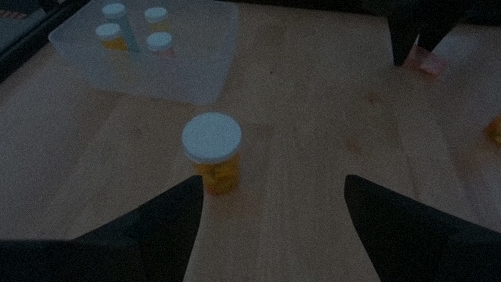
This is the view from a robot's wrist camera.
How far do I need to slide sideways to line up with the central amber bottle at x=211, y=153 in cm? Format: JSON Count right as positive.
{"right_cm": -3.9}
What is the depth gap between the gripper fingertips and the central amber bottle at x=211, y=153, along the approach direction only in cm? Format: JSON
{"answer_cm": 7.1}
